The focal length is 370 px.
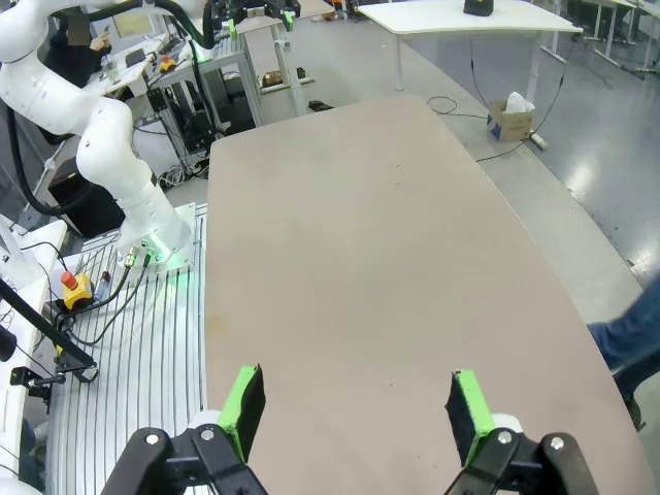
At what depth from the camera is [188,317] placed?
0.784m

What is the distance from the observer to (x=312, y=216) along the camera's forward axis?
0.715m

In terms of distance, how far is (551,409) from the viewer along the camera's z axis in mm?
418

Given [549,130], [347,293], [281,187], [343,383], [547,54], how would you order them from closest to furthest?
[343,383]
[347,293]
[281,187]
[549,130]
[547,54]

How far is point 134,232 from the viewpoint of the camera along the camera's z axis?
0.838 metres

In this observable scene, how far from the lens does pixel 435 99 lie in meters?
2.646

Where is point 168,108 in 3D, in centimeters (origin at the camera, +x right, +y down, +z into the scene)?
(-104.7, -100.7, 211.8)

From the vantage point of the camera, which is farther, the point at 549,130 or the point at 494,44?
the point at 494,44

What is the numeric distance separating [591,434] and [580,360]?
4.60 inches

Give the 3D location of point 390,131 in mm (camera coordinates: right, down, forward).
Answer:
(152, -323, 863)

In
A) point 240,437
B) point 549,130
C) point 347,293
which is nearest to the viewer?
point 240,437

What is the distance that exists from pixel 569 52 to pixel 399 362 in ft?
15.025

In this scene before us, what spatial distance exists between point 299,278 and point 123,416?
1.576 feet

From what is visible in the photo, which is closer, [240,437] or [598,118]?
[240,437]

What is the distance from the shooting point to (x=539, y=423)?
412 mm

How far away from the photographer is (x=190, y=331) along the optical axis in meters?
0.758

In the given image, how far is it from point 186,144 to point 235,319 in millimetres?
2212

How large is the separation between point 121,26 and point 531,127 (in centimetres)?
333.8

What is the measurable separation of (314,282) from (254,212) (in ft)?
0.754

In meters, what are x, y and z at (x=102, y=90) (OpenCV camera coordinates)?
(-1.440, -1.099, 1.862)

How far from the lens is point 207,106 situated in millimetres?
2193

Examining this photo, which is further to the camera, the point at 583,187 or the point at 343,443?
the point at 583,187

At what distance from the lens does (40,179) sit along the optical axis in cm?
326.2
